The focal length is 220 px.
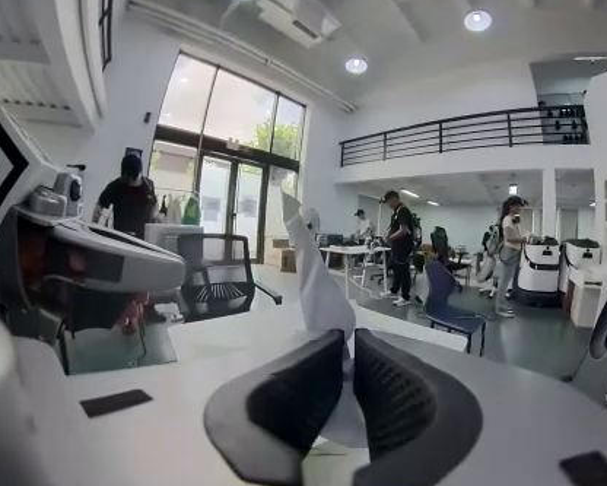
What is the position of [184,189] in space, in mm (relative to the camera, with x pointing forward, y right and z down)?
(4835, -2745, -1165)

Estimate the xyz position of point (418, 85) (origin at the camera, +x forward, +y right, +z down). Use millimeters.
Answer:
(4766, 3091, -4489)

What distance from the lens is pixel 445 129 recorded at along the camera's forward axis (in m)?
4.29

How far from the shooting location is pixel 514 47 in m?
2.51

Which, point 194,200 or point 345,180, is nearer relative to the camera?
point 194,200

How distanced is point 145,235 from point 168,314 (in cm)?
122.7

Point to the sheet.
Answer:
[311,269]

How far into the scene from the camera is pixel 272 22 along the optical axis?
154.58 inches

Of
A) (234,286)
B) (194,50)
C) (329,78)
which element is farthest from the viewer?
(329,78)

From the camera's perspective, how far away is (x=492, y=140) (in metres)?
3.48

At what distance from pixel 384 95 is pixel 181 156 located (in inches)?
235.22

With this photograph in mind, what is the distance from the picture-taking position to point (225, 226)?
5.61m

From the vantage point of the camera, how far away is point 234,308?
1.67 metres

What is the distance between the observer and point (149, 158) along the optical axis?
419.3cm

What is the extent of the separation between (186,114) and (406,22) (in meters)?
5.98

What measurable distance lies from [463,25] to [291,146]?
5.95 metres

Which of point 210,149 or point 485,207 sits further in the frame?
point 485,207

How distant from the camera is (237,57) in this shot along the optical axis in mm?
4613
